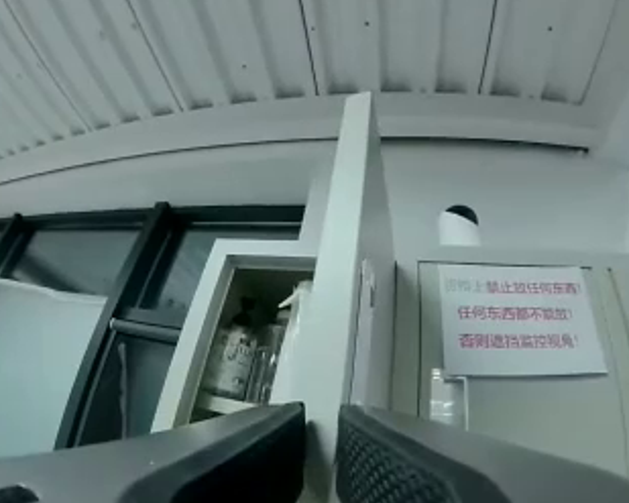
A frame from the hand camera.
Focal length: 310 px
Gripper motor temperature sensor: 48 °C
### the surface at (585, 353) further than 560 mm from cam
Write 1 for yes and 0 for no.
0

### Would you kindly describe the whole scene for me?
The view looks upward in a room with a pale ribbed ceiling, white walls and dark-framed windows on the left. A white cabinet stands open in the middle with some bottles inside, and its door is between two dark gripper fingers. On the right, a paper with Chinese text is fixed to a light-coloured surface.

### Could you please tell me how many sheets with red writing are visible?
There is one sheet with red writing.

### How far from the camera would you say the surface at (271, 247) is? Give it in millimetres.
466 mm

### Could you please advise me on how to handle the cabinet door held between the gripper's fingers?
Keep a steady grip on the door's edge and swing it slowly along its hinge without twisting it.

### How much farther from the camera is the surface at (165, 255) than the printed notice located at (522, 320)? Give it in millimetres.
1291 mm

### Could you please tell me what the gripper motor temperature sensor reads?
The gripper motor temperature sensor reads 48 °C.

